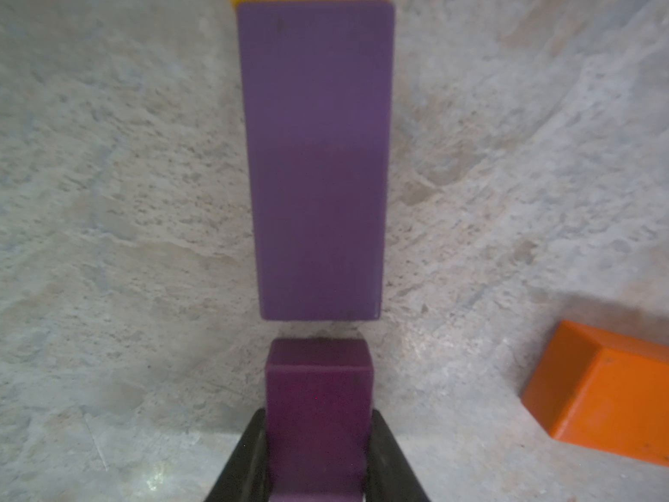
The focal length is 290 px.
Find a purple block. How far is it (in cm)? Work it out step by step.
Location: (319, 371)
Edges: (266, 420), (370, 420)
Span in the image = 370 - 266 = 104 px
True span ≈ 2.8 cm
Distance = focal length · true span / span in the image = 290 · 2.8 / 104 = 7.8 cm
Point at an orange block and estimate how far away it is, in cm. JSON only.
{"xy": [623, 395], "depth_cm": 7.5}
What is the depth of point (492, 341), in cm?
8.4
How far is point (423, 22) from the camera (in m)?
0.063
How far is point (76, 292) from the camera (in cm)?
8.1
